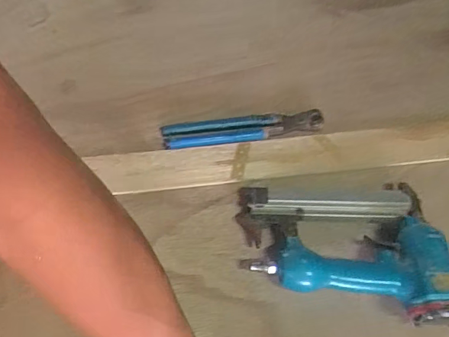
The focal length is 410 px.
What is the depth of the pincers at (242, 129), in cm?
56.3
